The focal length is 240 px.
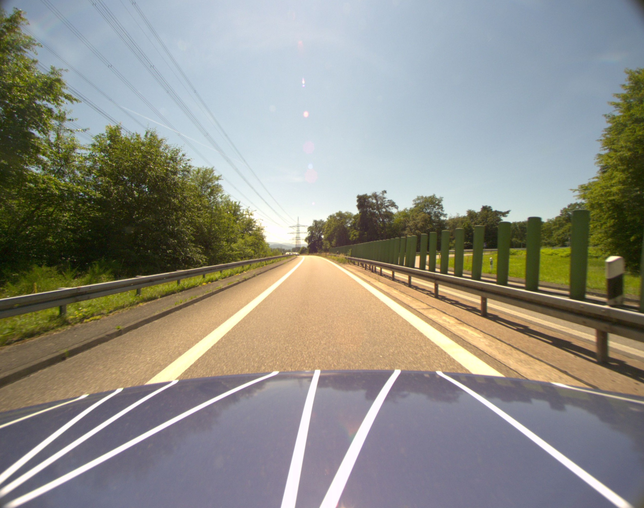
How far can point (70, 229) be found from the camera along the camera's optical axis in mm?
13472

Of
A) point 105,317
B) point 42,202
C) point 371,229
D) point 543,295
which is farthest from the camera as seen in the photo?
point 371,229

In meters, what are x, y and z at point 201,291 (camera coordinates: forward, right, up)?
(9.05, -4.64, -1.44)

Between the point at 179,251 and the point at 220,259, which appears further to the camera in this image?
the point at 220,259

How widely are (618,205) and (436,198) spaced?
5541cm

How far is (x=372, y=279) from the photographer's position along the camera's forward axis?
12748 mm

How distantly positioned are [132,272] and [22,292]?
16.7 feet

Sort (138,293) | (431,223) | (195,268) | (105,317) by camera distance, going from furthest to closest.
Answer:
(431,223) → (195,268) → (138,293) → (105,317)

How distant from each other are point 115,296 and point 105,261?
943 centimetres

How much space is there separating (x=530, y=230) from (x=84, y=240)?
61.8 ft

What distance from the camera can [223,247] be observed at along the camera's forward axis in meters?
23.7

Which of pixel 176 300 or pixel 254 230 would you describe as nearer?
pixel 176 300

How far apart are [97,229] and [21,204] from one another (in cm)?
295

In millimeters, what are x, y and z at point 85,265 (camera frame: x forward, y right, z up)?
(12681, -12886, -636)

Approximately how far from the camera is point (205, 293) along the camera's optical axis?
28.5 feet

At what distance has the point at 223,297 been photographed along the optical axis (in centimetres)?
877

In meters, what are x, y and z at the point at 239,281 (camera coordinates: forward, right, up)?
(11.88, -4.15, -1.41)

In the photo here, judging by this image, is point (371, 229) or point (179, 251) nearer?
point (179, 251)

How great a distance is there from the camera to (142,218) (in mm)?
14826

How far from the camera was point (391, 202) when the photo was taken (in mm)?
58570

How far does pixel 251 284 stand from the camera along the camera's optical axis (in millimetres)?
12031

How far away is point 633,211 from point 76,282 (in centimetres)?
3002

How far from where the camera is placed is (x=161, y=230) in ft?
47.5
